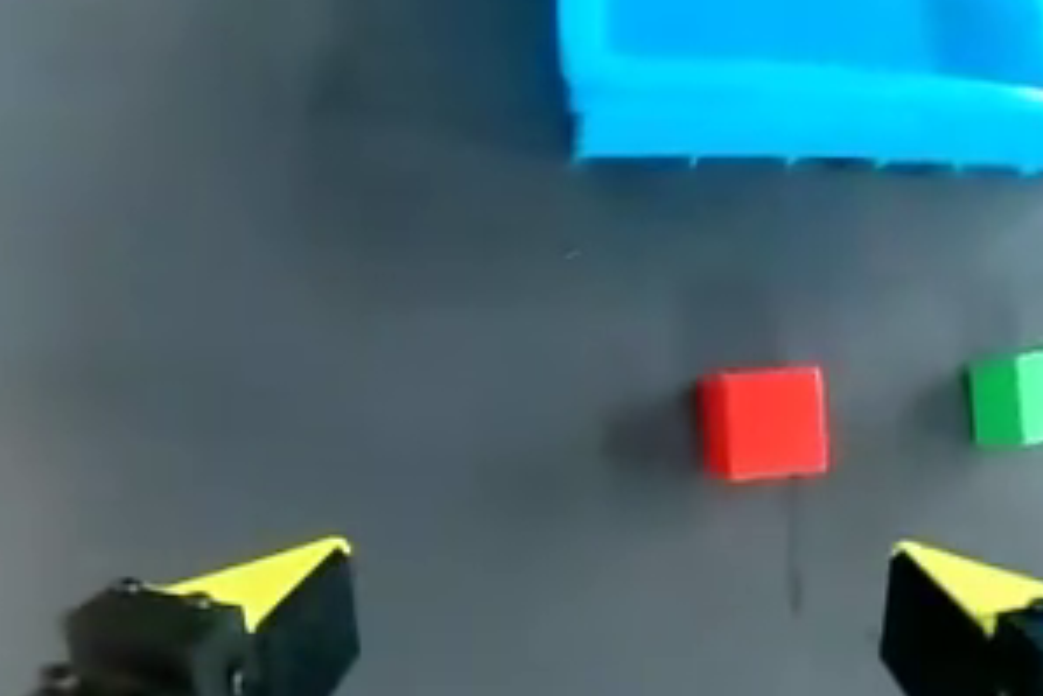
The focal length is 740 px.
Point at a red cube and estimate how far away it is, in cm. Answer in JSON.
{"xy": [761, 410], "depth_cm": 20.2}
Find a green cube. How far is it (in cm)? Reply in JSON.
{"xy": [1023, 393], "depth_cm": 21.1}
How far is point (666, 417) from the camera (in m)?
0.226
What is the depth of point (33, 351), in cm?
20.4
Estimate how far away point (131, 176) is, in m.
0.221
